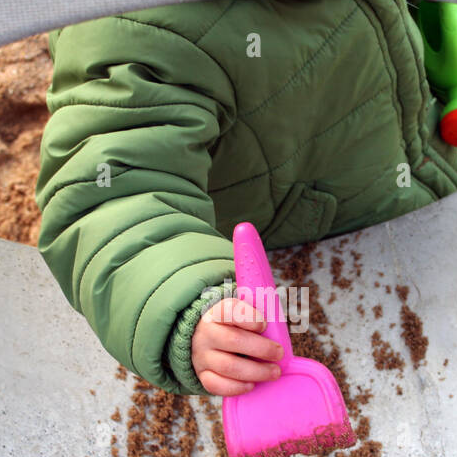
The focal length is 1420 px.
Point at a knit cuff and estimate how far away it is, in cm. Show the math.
Pixel: (185, 339)
Endpoints: (184, 392), (206, 287)
Span in the image = √((206 - 184)² + (392 - 287)²) = 107 px
Physical span ≈ 6.9 cm
Depth = focal length · physical span / span in the image = 1420 · 6.9 / 107 = 91.6 cm
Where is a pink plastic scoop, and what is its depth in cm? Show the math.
Pixel: (292, 392)
Endpoints: (247, 225), (294, 454)
Span in the image = √((294 - 247)² + (454 - 225)²) = 234 px
Physical span ≈ 15.1 cm
Depth = focal length · physical span / span in the image = 1420 · 15.1 / 234 = 91.6 cm
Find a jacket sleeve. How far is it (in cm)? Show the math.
Pixel: (136, 190)
Endpoints: (120, 16), (151, 382)
Span in the image = √((151 - 120)² + (382 - 16)²) = 367 px
Physical span ≈ 24.7 cm
Depth = focal length · physical span / span in the image = 1420 · 24.7 / 367 = 95.6 cm
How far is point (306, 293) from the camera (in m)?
1.277
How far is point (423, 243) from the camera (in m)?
1.272
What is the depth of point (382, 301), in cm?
125.9
